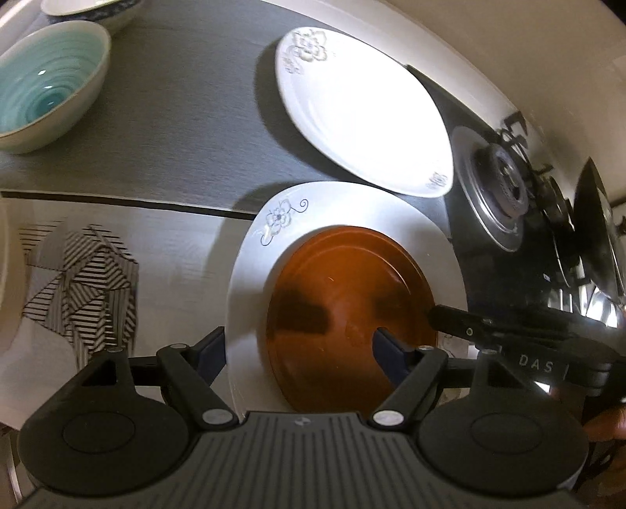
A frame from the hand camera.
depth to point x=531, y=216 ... 422 millimeters.
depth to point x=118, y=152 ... 162 millimeters.
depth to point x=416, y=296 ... 209 millimeters.
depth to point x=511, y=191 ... 324 millimeters.
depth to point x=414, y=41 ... 364 millimeters.
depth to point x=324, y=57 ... 258 millimeters.
